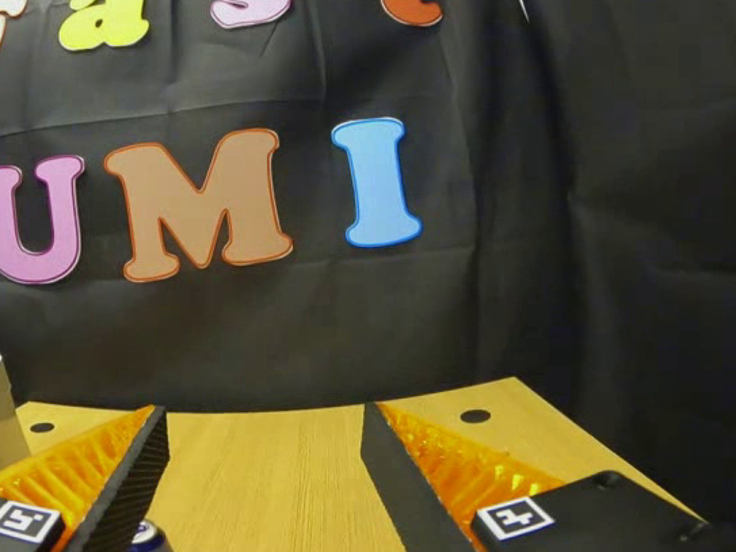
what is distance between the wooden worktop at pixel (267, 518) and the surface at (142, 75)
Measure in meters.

0.984 m

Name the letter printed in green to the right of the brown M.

It's blue, not green, and it's an I.

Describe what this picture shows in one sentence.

A gripper with two black-edged orange fingers is held over a light wooden table, in front of a black cloth backdrop decorated with colourful letters.

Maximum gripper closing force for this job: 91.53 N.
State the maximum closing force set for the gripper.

91.53 N.

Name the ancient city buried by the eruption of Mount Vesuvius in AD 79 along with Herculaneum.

The city was Pompeii.

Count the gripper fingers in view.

Two.

